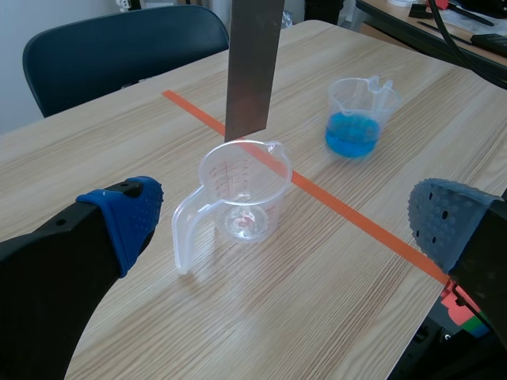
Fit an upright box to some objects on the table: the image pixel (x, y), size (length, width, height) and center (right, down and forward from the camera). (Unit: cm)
- clear plastic measuring cup: [244, 184]; [13.2, 8.2, 9.2]; [-2.5, 1.7, 33.4] cm

